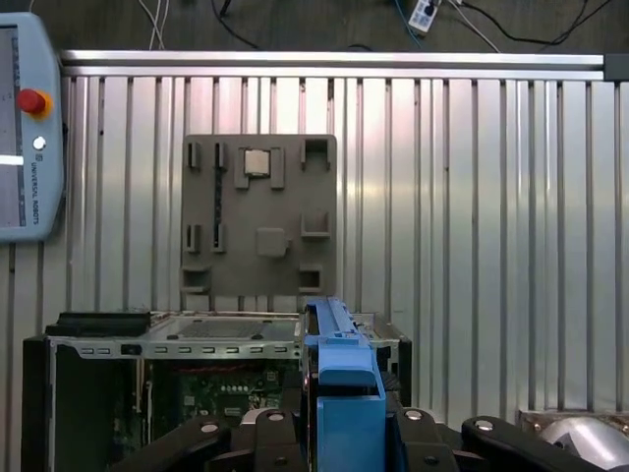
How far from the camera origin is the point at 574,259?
533 millimetres

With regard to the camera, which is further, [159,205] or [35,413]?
[159,205]

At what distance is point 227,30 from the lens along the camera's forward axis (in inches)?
54.74

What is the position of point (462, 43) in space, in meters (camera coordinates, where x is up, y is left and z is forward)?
(0.708, -0.541, 1.391)

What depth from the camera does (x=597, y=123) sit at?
1.763 ft

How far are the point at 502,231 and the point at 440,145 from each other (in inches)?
5.79

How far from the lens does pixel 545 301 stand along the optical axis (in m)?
0.53

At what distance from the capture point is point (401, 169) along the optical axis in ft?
1.76

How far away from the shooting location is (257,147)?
0.53 metres

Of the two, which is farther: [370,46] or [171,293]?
[370,46]

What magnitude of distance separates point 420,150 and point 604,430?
43.5 centimetres

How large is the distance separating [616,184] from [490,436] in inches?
23.20

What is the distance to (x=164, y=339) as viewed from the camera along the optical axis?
364 millimetres

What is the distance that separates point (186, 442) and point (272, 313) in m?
0.43

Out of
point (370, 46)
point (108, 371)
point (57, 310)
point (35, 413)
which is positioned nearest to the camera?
point (35, 413)

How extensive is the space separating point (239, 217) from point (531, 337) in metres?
0.43

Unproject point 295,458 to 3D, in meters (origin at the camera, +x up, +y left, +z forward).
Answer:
(-0.050, 0.004, 0.089)

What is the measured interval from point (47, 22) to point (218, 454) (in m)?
1.81

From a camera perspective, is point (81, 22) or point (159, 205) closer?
point (159, 205)

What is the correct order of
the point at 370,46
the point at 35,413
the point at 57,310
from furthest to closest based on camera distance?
1. the point at 370,46
2. the point at 57,310
3. the point at 35,413

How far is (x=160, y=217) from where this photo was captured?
53.5 cm

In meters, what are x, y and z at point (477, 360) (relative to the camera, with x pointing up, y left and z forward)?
(-0.164, -0.226, 0.530)

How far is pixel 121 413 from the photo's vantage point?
506 millimetres
